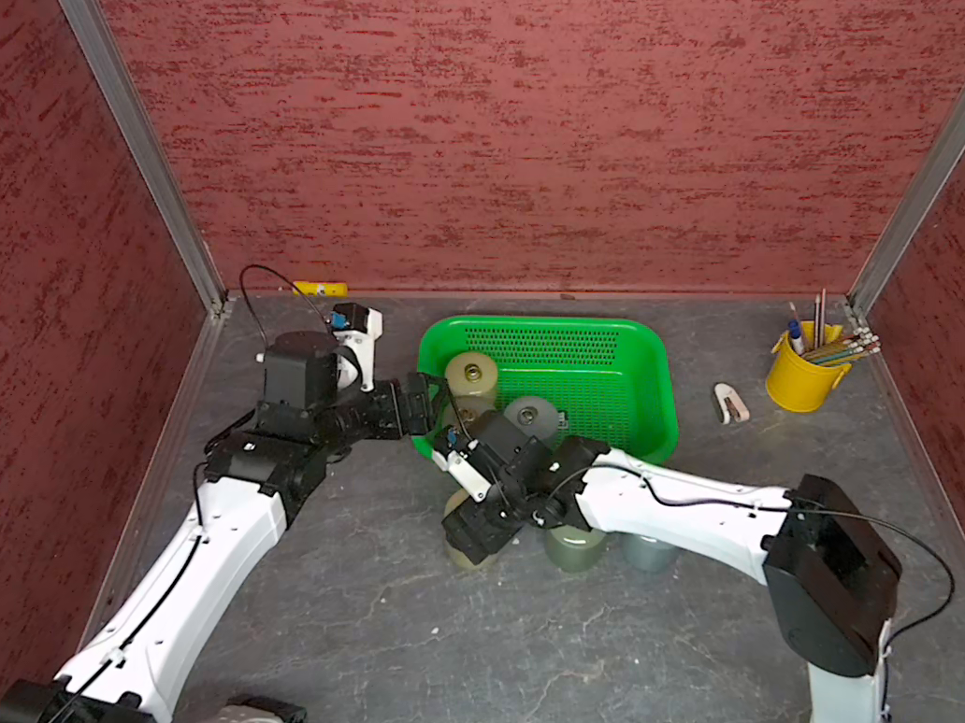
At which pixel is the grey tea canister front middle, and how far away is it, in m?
(543, 418), 0.953 m
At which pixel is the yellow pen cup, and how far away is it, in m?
(801, 380), 1.026 m
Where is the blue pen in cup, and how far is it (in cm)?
(795, 331), 103.2 cm
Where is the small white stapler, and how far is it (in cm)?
(725, 394), 107.3 cm
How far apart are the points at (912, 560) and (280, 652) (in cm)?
84.3
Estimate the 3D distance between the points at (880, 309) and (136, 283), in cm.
125.9
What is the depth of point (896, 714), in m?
0.805
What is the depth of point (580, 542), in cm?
84.8
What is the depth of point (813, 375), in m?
1.021
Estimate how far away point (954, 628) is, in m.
0.871
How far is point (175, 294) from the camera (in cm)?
114.5
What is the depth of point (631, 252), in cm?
120.0
